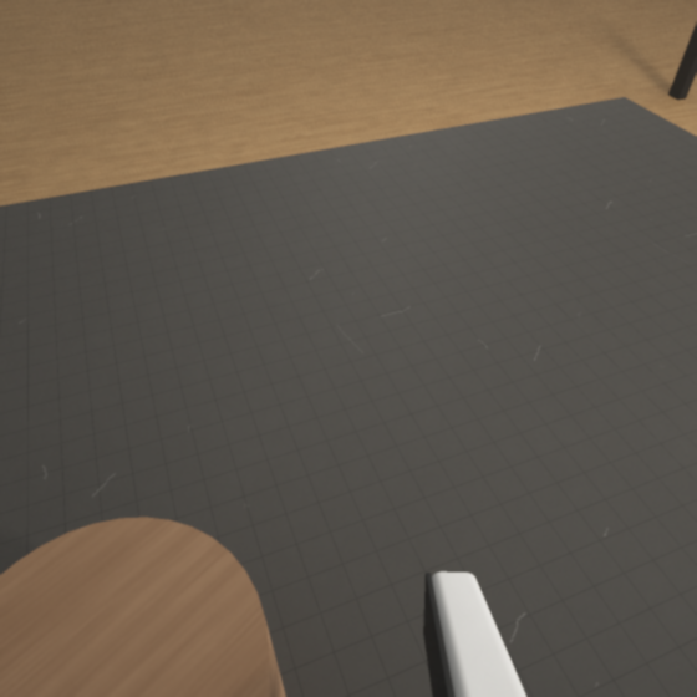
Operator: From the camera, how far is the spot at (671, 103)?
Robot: 2443mm
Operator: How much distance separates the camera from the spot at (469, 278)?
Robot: 243mm
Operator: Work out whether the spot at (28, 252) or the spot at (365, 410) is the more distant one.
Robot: The spot at (28, 252)
